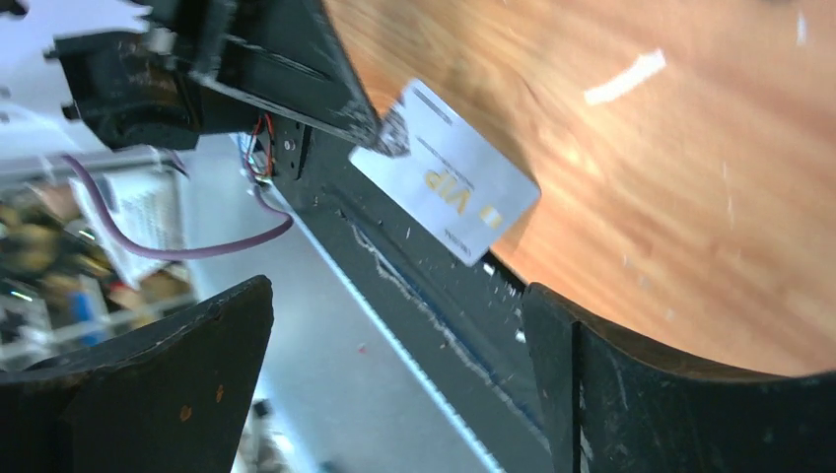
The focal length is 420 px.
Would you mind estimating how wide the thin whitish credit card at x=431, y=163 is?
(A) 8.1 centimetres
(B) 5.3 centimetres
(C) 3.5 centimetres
(B)
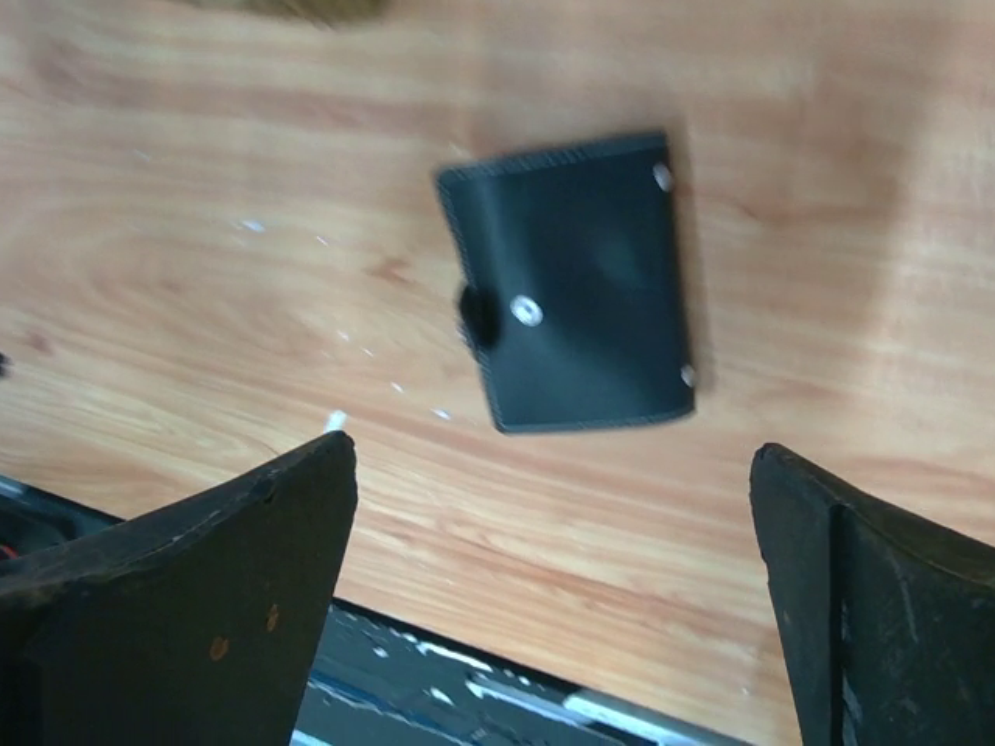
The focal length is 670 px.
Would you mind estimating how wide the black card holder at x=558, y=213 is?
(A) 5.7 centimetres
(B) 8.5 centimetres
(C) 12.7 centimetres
(B)
